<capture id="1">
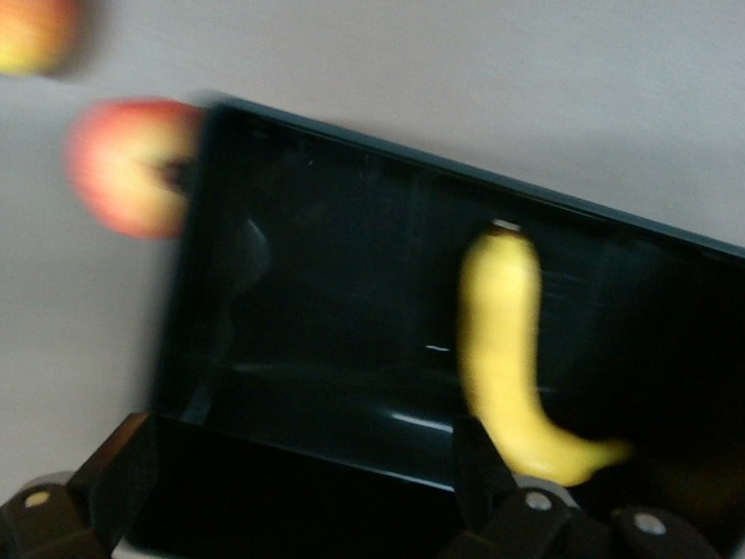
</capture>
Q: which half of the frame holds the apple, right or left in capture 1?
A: Left.
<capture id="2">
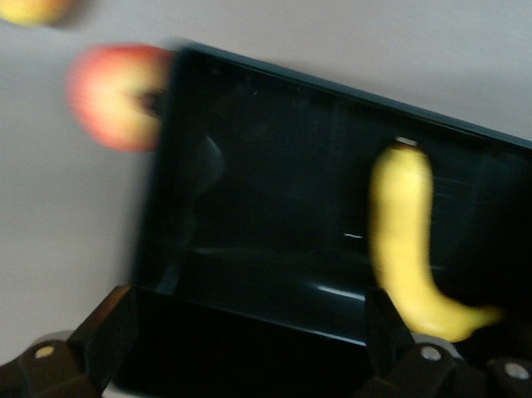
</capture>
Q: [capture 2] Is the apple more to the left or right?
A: Left.
